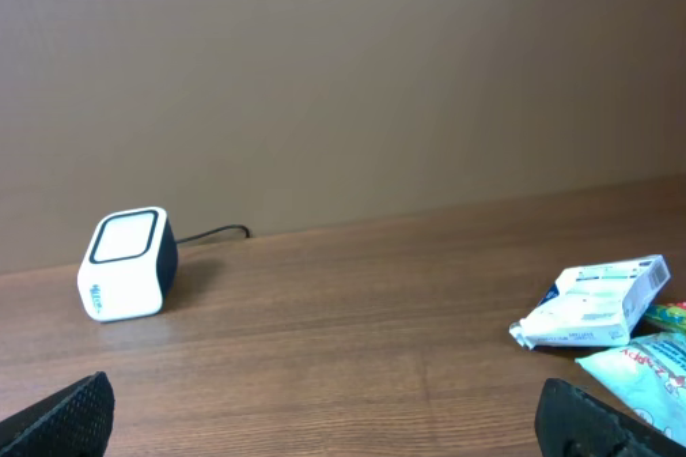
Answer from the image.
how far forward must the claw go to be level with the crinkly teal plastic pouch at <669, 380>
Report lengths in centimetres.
13.4 cm.
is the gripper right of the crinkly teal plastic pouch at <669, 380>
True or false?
False.
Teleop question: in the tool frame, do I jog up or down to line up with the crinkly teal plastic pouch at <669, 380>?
Down.
